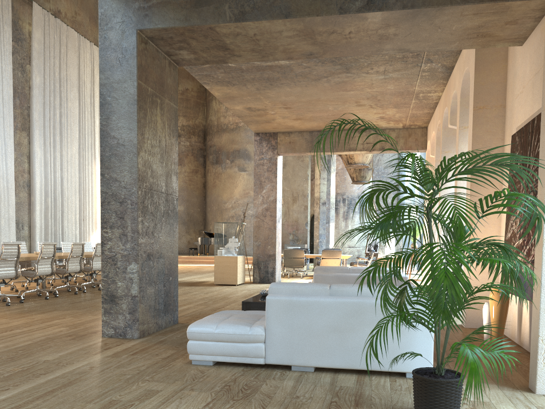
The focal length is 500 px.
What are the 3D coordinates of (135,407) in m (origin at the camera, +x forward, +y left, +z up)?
(3.07, 0.87, -1.29)

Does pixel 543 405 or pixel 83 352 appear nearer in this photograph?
pixel 543 405

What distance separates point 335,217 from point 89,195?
12151 mm

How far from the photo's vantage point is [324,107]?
10.7 metres

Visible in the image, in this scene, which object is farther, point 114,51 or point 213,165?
point 213,165

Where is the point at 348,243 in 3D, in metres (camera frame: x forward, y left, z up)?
(25.80, -3.92, -2.02)

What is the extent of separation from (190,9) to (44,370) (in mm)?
3773

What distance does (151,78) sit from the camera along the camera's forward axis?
5886 millimetres

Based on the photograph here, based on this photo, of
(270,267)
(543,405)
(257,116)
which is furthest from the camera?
(270,267)

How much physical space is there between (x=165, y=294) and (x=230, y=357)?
213 centimetres

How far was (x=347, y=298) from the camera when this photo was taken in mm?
4009

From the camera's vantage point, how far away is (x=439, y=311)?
273 centimetres

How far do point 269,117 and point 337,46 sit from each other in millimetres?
5726

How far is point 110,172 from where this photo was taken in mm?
5522

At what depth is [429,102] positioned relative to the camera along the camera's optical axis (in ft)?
33.7

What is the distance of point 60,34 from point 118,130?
593 inches

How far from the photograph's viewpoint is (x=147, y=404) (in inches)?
123

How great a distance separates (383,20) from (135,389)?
13.6 feet

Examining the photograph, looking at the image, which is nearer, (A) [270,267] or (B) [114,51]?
(B) [114,51]

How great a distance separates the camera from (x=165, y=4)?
552 cm

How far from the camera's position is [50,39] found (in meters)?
17.9

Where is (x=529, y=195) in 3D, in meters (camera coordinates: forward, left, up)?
(2.95, -1.49, 0.05)

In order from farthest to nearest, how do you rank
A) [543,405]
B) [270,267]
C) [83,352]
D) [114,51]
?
1. [270,267]
2. [114,51]
3. [83,352]
4. [543,405]
